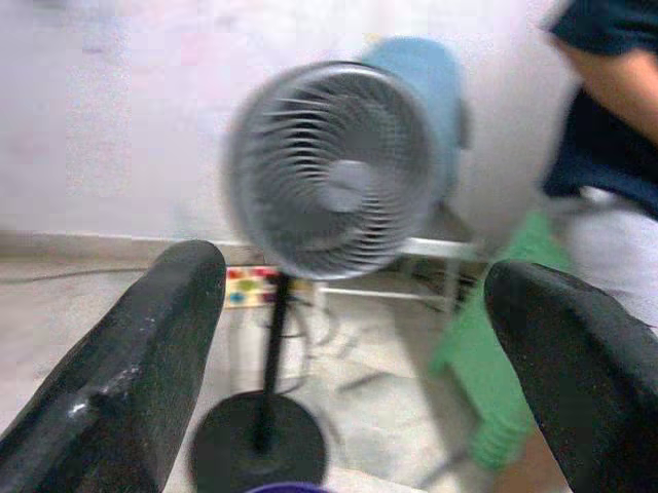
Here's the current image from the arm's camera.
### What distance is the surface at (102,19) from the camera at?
0.961 m

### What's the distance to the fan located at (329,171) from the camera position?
0.460 m

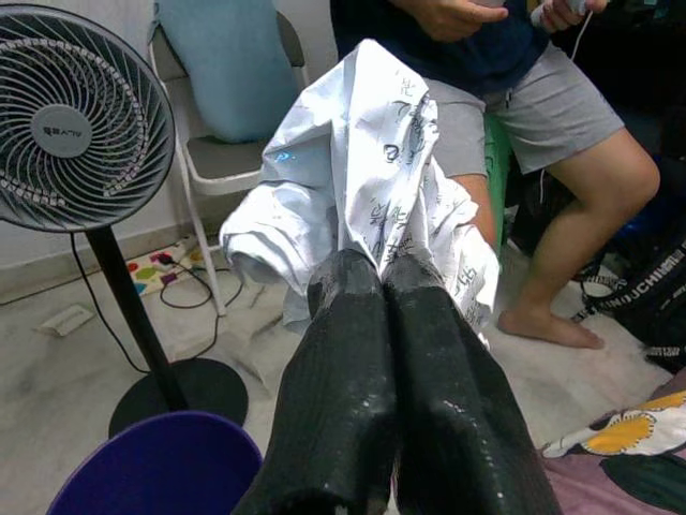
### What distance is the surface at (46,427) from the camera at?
0.925 m

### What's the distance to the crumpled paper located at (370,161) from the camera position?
0.106 m

